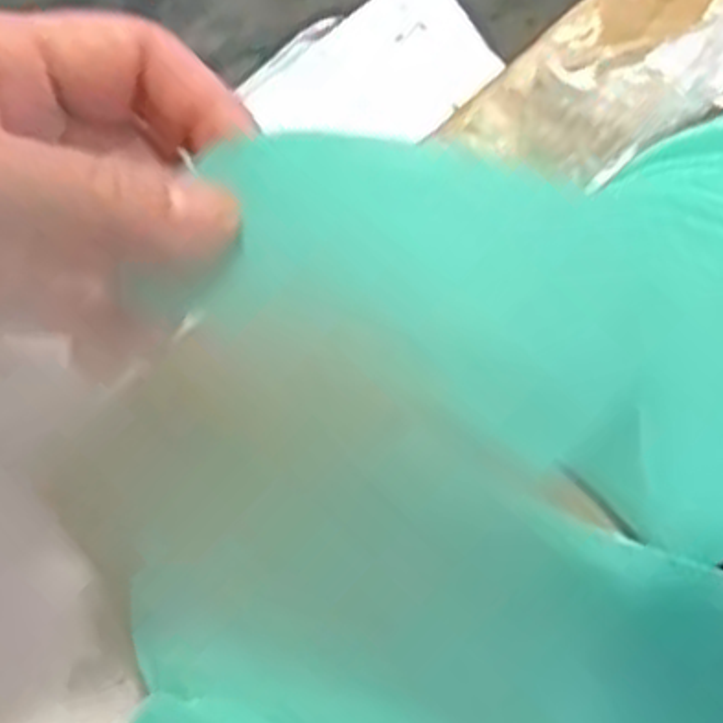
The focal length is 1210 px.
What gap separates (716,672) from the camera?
322 mm

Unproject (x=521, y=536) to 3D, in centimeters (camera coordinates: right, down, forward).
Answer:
(4.4, 4.8, 32.6)

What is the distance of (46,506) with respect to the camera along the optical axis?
350mm

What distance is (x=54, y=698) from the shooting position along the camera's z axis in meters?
0.337

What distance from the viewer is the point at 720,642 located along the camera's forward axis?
0.324 metres

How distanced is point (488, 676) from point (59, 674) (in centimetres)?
12.3

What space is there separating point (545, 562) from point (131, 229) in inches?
5.57

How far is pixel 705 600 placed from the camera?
0.328 meters

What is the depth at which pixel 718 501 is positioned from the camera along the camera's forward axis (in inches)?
12.93

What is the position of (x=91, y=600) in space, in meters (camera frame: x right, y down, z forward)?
(-0.078, 0.069, 0.342)

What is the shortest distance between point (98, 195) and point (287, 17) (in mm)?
170

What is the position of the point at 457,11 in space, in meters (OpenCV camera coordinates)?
(0.031, -0.110, 0.414)

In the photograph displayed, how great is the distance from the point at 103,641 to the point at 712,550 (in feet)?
0.571

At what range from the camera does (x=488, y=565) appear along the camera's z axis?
0.324 meters

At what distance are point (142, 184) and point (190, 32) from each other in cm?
15.8

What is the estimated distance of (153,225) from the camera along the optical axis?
270 mm

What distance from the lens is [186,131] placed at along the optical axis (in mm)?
287
